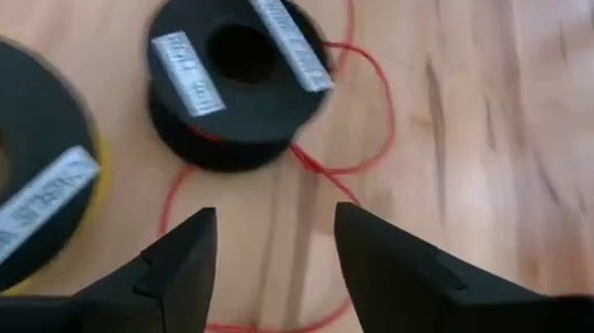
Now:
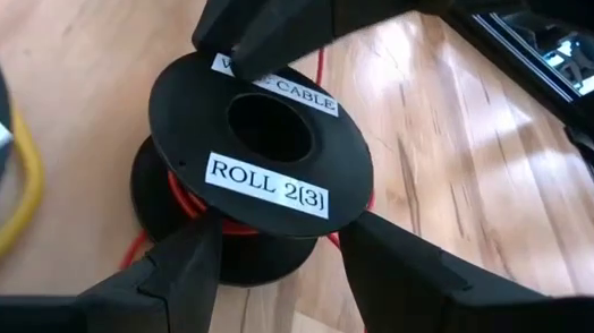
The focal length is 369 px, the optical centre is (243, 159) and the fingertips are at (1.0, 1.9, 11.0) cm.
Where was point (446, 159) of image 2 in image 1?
[483, 70]
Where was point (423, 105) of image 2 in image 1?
[462, 16]
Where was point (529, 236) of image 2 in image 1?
[578, 136]
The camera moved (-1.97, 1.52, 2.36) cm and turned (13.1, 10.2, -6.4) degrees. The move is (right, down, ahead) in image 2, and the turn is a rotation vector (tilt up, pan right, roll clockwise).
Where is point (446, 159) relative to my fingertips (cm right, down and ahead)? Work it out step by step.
Same point in image 1: (483, 70)
Lens distortion: small
Corrected for the turn = (483, 70) rotated by (-13.1, -10.2, 6.4) degrees = (398, 181)
Disparity in x = 398 - 446 = -48 px
Pixels from centre = 398 - 243 = 155 px
Depth = (focal length · move right - pixels from centre · move ahead) / disparity = (369 · (-1.97) - 155 · 2.36) / (-48) = (-726.93 - 365.8) / (-48) = -1092.73 / (-48) = 22.8 cm
Right of the camera = (x - centre x) · depth / focal length = (446 - 243) · 22.8 / 369 = 12.5 cm
Down from the camera = (y - centre y) · depth / focal length = (159 - 159) · 22.8 / 369 = 0.0 cm
Offset = (right, down, depth) - fingertips = (12.5, 0.0, 22.8) - (1.0, 1.9, 11.0) = (11.5, -1.9, 11.8) cm
If I closed now, would that point be between the fingertips? no
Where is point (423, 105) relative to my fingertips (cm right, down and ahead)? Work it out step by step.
Same point in image 1: (462, 16)
Lens distortion: small
Corrected for the turn = (462, 16) rotated by (-13.1, -10.2, 6.4) degrees = (381, 132)
Disparity in x = 381 - 423 = -42 px
Pixels from centre = 381 - 243 = 138 px
Depth = (focal length · move right - pixels from centre · move ahead) / disparity = (369 · (-1.97) - 138 · 2.36) / (-42) = (-726.93 - 325.68) / (-42) = -1052.61 / (-42) = 25.1 cm
Right of the camera = (x - centre x) · depth / focal length = (423 - 243) · 25.1 / 369 = 12.2 cm
Down from the camera = (y - centre y) · depth / focal length = (105 - 159) · 25.1 / 369 = -3.7 cm
Offset = (right, down, depth) - fingertips = (12.2, -3.7, 25.1) - (1.0, 1.9, 11.0) = (11.2, -5.6, 14.1) cm
If I closed now, would that point be between the fingertips? no
